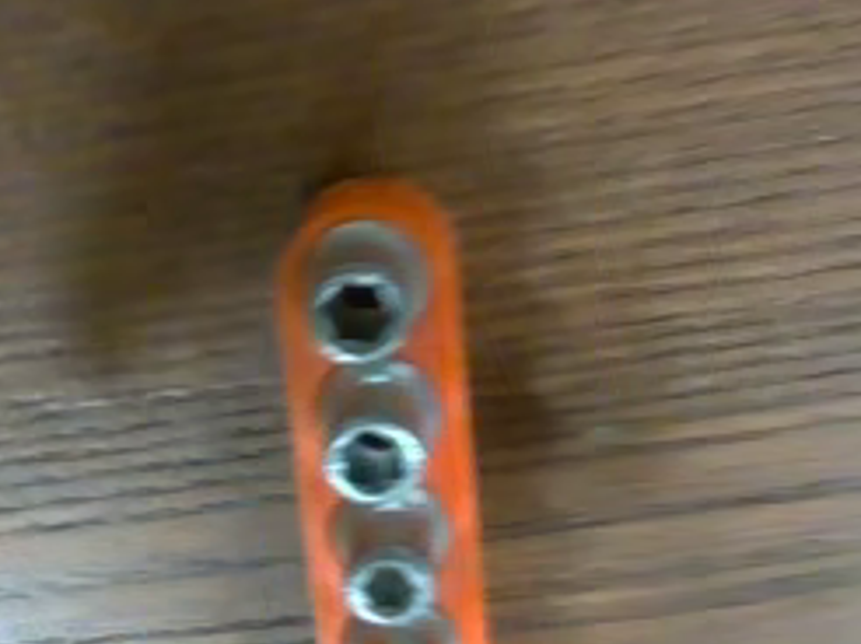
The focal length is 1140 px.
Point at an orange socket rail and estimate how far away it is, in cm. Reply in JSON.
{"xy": [365, 271], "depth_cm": 9.1}
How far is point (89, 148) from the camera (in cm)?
10.9
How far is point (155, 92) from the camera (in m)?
0.107
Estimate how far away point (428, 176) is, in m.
0.108
